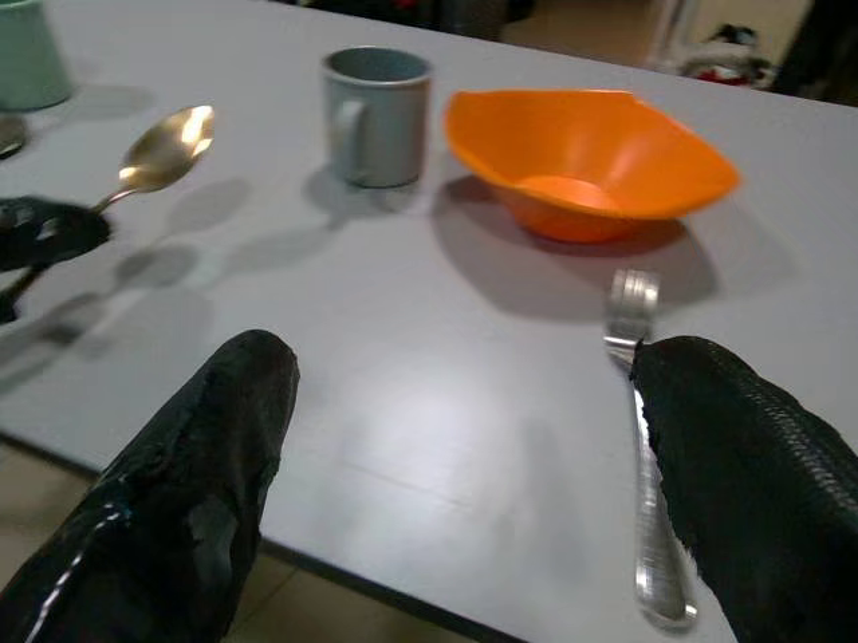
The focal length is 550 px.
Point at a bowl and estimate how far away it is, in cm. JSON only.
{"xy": [585, 164], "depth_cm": 43.4}
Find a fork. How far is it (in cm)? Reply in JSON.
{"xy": [665, 603], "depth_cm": 20.5}
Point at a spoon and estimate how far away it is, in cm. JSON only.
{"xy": [174, 144], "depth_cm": 31.6}
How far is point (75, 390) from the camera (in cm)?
26.4
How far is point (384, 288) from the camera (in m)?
0.336
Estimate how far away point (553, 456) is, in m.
0.253
